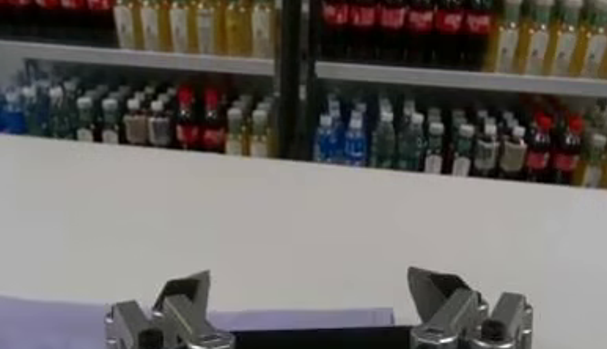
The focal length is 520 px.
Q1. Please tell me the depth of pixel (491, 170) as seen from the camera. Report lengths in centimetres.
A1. ~142.5 cm.

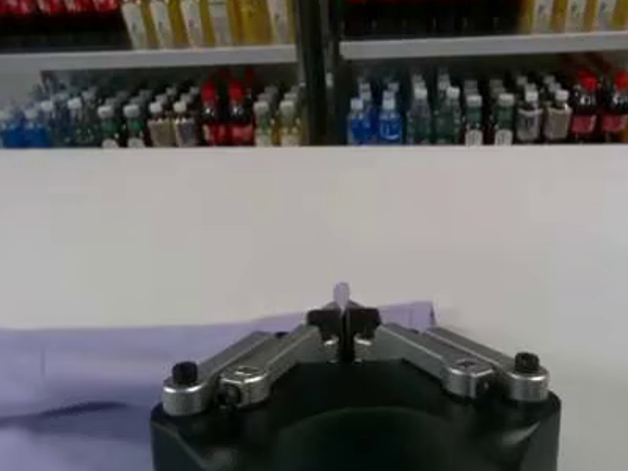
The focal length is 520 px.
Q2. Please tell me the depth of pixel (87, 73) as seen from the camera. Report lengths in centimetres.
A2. ~164.9 cm.

